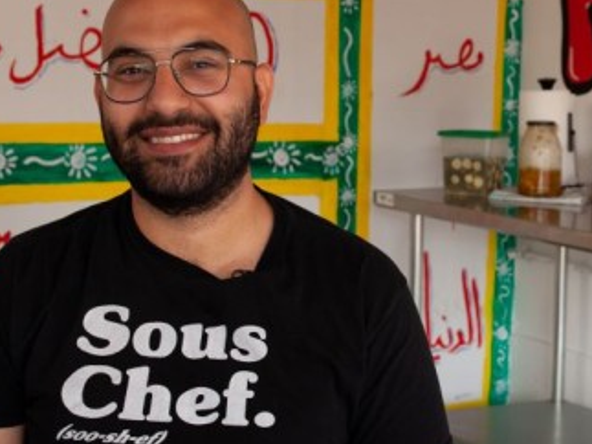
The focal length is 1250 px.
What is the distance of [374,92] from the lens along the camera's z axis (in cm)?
357

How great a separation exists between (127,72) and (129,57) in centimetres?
2

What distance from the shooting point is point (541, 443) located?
10.3 feet

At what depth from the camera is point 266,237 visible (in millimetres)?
1610

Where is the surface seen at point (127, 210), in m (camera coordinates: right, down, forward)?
(-0.22, -0.02, 1.65)

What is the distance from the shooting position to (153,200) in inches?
61.9

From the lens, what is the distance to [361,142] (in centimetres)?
357

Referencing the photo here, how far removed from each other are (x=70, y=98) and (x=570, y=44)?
142 centimetres

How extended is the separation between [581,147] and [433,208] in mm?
684

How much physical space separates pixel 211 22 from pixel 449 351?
7.70 ft

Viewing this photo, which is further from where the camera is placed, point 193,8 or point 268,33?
point 268,33

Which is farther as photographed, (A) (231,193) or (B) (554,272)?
(B) (554,272)

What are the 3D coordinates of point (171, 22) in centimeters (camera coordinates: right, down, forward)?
(-15, -25, 156)

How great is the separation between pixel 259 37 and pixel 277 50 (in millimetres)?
65

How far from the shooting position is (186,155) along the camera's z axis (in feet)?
5.04

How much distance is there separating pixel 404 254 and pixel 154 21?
2212 mm

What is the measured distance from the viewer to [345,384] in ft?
4.91

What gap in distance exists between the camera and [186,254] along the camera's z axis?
1.59m

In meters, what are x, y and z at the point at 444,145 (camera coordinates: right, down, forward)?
(0.40, -0.21, 3.37)

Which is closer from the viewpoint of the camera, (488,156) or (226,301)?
(226,301)

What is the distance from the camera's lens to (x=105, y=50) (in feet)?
5.22
